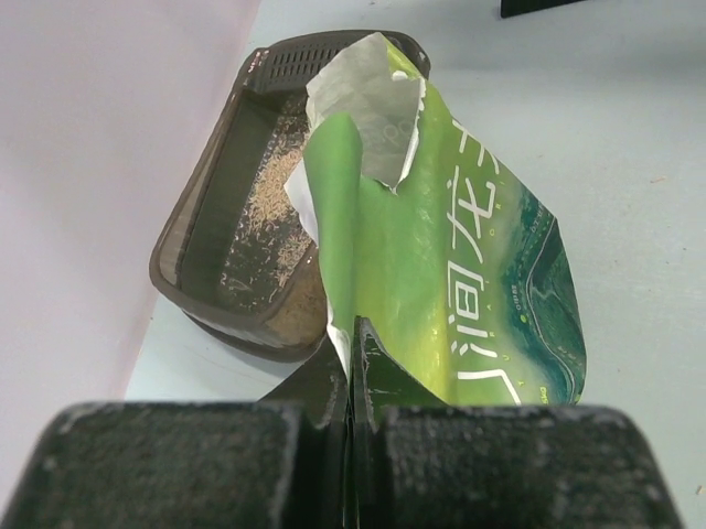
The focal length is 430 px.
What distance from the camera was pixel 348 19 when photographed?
574 mm

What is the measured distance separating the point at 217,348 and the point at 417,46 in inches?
16.34

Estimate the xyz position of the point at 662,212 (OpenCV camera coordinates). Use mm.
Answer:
(237, -43, 331)

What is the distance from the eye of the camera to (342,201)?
0.133 meters

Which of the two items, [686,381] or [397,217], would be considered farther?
[686,381]

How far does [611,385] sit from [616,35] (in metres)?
0.308

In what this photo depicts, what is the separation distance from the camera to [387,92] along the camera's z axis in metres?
0.189

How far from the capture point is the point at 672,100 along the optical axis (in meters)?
0.348

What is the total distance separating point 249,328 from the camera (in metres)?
0.374

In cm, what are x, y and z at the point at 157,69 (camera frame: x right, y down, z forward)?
(-27.8, -27.6, 59.5)

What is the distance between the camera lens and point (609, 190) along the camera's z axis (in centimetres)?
35.5

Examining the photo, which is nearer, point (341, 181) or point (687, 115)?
point (341, 181)

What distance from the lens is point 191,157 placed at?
65.9 centimetres

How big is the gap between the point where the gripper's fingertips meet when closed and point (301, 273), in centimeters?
22.1

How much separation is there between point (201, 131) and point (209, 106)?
0.042m

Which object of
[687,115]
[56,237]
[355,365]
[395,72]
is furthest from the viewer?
[56,237]

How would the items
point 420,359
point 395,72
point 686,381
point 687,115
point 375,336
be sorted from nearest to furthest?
point 375,336
point 420,359
point 395,72
point 686,381
point 687,115

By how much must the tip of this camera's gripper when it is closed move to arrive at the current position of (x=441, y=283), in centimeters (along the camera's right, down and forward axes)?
(3.8, -1.1, 3.2)

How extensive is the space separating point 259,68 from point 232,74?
212 mm

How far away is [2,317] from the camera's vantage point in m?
0.498

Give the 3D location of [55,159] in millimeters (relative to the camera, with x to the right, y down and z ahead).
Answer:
(-364, -131, 515)

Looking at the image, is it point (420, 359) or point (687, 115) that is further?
point (687, 115)

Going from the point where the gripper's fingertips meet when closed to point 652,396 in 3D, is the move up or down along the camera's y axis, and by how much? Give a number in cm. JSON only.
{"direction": "down", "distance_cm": 7.4}

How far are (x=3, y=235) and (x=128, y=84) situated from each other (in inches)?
9.58

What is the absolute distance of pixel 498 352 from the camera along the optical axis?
0.201 metres

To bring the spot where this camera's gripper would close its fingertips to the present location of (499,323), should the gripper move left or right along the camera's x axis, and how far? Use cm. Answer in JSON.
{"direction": "right", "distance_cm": 7.1}

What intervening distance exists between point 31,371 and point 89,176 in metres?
0.255
